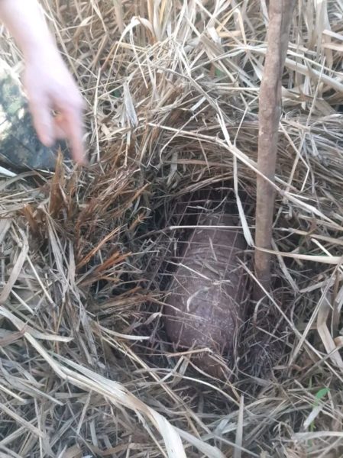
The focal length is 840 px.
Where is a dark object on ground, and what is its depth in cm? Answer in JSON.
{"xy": [209, 293], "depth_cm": 165.1}
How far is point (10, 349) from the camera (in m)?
1.57
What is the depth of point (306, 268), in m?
1.71
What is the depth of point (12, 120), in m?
1.78
